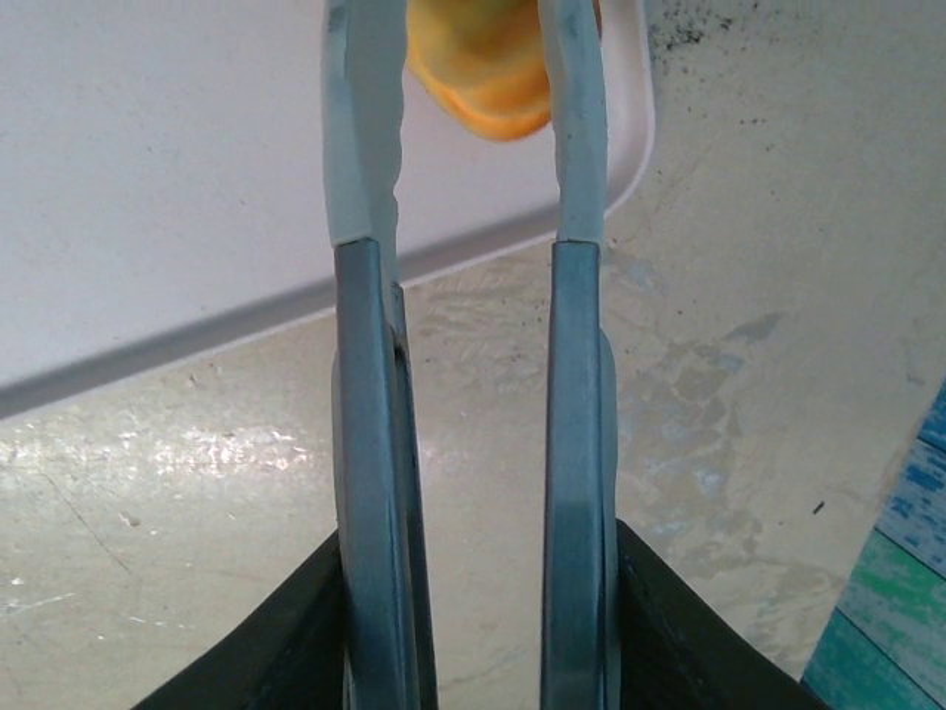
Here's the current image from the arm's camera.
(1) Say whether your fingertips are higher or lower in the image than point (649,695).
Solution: higher
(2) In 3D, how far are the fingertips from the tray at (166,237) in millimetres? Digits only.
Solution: 163
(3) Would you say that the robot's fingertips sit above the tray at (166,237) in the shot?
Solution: no
